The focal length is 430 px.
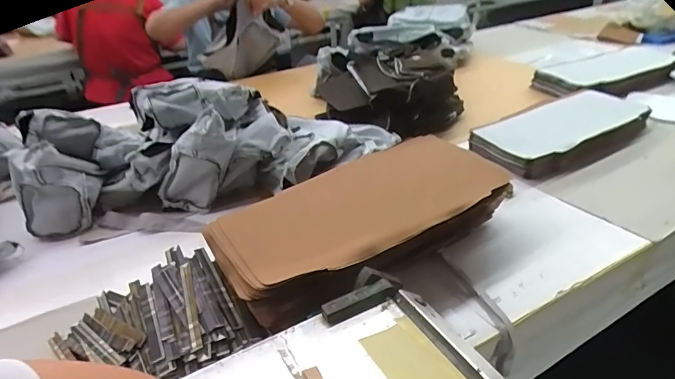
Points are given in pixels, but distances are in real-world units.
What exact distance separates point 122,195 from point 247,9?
0.831 meters

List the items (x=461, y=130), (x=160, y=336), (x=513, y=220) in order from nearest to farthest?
1. (x=160, y=336)
2. (x=513, y=220)
3. (x=461, y=130)

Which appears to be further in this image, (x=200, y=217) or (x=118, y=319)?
(x=200, y=217)

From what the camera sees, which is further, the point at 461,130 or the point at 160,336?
the point at 461,130

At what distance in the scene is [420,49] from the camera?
1.186 metres

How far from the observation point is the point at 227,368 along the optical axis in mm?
397

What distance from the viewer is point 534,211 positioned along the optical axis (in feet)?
2.604

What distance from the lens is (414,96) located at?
995 mm

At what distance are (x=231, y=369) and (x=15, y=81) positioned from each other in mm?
2266

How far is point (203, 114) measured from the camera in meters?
0.791

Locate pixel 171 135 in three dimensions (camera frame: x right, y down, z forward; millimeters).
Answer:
(-344, -112, 895)

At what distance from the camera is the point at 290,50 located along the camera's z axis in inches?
97.19

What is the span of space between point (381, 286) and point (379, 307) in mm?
23

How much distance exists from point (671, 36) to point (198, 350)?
1.898 meters

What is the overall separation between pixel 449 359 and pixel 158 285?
1.303 ft

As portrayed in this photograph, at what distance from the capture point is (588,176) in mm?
876

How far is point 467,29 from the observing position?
1523 mm

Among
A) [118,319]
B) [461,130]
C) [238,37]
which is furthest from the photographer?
[238,37]

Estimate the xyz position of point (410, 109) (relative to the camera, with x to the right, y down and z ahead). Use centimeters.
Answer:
(17.1, -18.7, 100.9)

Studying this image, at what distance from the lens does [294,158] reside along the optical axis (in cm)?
80.7

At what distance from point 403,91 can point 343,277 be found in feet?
1.921

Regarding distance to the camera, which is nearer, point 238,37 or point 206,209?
point 206,209

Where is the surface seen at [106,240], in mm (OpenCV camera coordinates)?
(-421, 93, 784)
